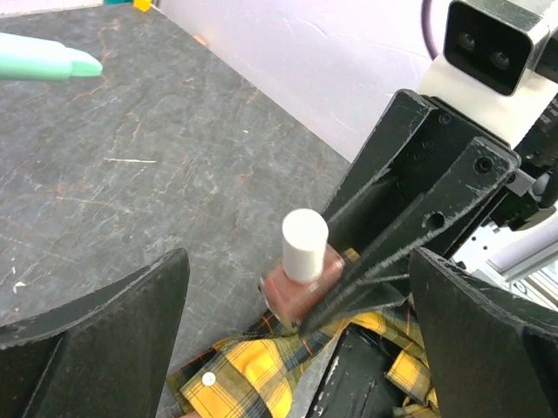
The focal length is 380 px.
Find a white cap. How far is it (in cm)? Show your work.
Pixel: (304, 224)
Edge pixels: (282, 246), (325, 246)
Size in pixels = 325 - 282 = 43 px
Physical size: about 1.5 cm
Depth = focal length * physical size / size in pixels = 380 * 1.5 / 43 = 13.3 cm
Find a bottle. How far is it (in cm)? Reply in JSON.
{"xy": [304, 274], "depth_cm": 14.8}
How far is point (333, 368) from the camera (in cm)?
49.6
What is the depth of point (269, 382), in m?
0.395
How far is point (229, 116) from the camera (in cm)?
71.1
